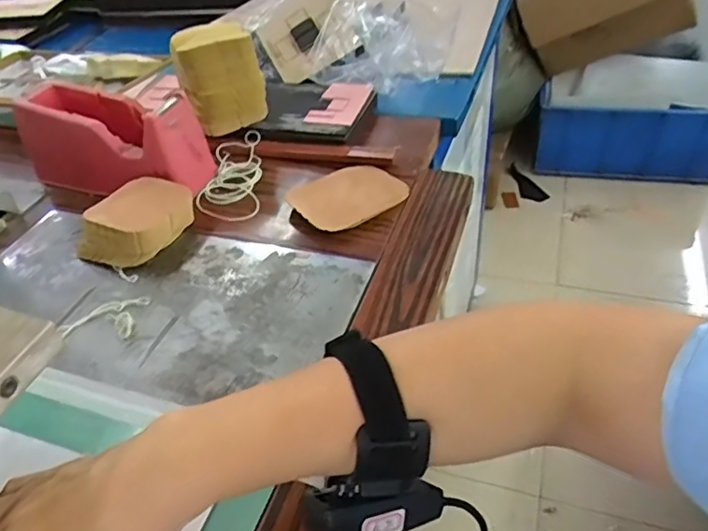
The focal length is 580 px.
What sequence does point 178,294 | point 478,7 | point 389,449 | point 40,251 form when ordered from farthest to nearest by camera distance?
point 478,7 > point 40,251 > point 178,294 > point 389,449

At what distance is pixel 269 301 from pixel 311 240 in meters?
0.080

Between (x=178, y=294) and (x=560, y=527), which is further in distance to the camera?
(x=560, y=527)

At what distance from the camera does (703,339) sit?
0.256m

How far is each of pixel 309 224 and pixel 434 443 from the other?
0.275 meters

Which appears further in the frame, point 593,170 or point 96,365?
point 593,170

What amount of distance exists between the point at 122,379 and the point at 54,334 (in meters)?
0.113

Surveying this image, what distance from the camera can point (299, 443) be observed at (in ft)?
0.882

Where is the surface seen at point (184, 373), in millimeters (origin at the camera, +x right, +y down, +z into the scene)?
(-122, 77, 410)

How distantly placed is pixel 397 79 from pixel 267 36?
0.592ft

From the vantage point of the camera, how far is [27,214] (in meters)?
0.597

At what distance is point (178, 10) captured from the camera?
950mm

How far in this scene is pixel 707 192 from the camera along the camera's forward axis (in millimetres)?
2125

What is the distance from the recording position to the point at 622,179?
207.7 centimetres

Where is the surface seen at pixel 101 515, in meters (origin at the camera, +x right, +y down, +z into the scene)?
(-0.109, 0.108, 0.245)

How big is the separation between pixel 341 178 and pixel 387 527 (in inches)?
13.77

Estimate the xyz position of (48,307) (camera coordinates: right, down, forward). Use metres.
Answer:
(-0.257, 0.035, 0.473)

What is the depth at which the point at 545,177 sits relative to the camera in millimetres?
2020

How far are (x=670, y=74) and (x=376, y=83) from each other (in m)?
1.984

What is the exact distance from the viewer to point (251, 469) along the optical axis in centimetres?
26.3

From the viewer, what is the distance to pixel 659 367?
0.288 metres

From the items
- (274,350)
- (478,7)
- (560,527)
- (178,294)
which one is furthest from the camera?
(560,527)

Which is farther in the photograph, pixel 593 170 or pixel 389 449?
pixel 593 170
